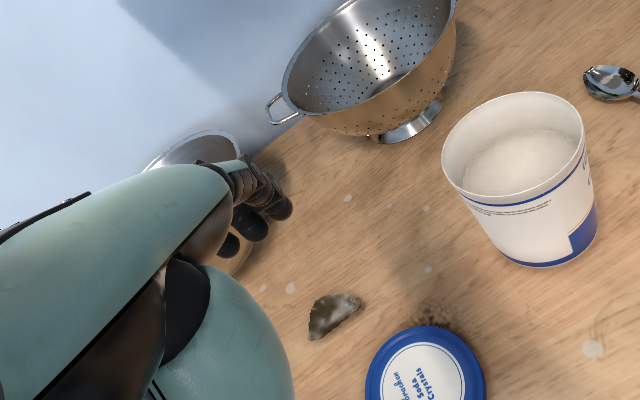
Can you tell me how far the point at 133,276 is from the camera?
0.075 m

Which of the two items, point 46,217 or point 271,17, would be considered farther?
point 271,17

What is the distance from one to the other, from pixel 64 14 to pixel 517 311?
0.637 meters

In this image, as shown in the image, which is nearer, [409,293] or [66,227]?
[66,227]

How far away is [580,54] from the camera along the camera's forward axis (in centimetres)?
52.1

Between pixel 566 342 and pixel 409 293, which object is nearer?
pixel 566 342

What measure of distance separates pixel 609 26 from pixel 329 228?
404mm

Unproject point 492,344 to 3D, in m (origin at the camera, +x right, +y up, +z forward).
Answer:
(0.149, -0.125, 0.392)

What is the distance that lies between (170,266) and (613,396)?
1.186 ft

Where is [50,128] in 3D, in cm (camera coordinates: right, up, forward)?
(-39.9, 10.6, 67.0)

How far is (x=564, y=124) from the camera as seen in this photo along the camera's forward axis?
363 mm

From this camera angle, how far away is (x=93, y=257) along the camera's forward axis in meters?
0.072

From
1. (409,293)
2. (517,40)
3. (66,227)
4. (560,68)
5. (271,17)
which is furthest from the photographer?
(271,17)

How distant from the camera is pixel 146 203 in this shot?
9.4 cm

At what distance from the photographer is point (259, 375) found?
90mm

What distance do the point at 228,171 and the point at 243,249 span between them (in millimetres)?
436

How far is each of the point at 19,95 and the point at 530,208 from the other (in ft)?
2.178

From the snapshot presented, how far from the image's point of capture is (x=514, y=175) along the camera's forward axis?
38.0 cm

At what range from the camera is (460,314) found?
423mm

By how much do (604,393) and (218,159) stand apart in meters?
0.548

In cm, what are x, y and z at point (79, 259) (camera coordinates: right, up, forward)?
(-3.7, -0.9, 7.0)

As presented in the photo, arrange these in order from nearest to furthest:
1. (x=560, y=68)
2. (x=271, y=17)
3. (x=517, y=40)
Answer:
(x=560, y=68)
(x=517, y=40)
(x=271, y=17)

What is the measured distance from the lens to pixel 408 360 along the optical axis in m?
0.417
